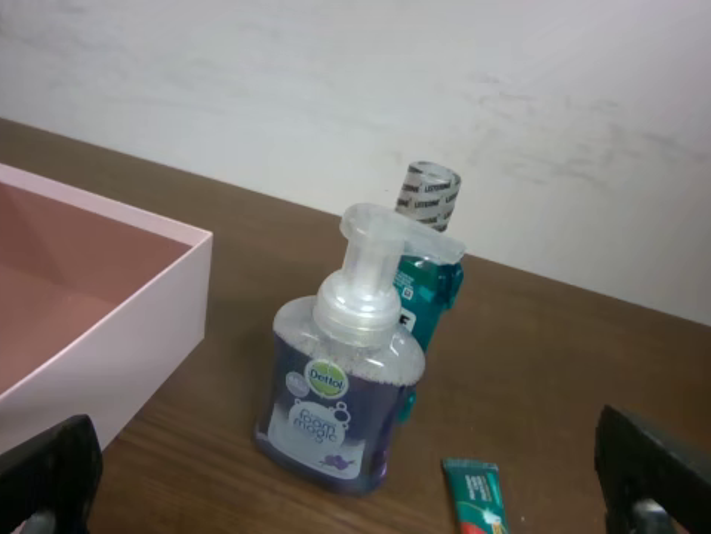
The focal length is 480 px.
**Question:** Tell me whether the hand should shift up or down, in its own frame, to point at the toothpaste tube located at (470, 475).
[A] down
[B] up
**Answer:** A

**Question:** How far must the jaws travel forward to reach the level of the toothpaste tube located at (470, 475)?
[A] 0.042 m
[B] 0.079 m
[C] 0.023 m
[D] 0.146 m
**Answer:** D

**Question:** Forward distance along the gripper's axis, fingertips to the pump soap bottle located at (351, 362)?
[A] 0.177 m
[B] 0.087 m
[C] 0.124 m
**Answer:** C

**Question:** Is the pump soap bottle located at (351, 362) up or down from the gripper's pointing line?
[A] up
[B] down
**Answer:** B

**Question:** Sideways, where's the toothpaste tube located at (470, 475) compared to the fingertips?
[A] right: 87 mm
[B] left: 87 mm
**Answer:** A

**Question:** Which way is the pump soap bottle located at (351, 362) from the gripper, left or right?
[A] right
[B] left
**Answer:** A

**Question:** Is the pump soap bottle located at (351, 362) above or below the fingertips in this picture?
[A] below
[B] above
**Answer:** B

